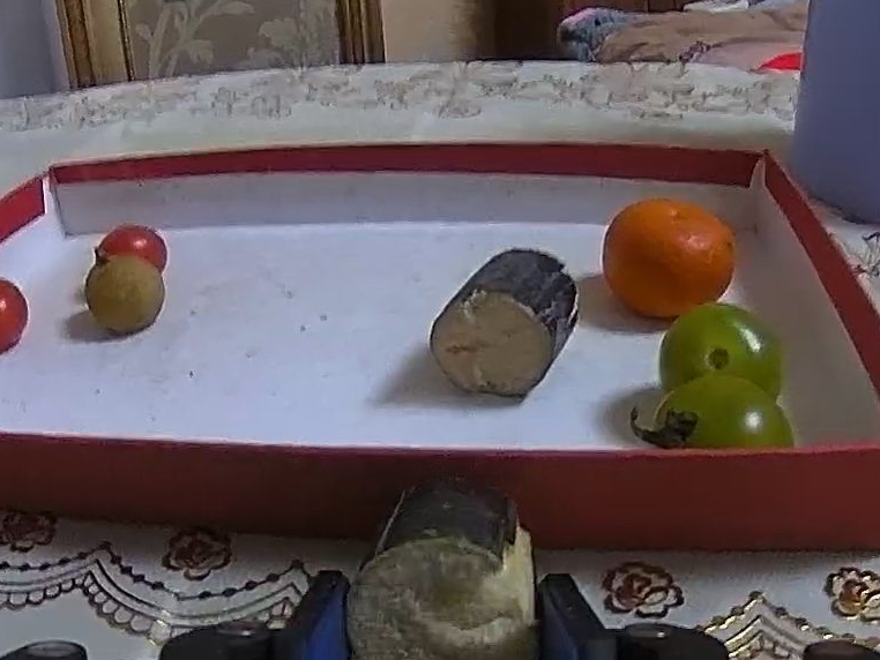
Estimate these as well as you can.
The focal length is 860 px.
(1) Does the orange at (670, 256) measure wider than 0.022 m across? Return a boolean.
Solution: true
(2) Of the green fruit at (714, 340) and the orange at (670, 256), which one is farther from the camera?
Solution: The orange is farther.
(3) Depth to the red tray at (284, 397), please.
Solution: I'd estimate 10.1 in.
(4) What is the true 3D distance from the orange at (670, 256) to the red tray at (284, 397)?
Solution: Straight line: 5.0 in.
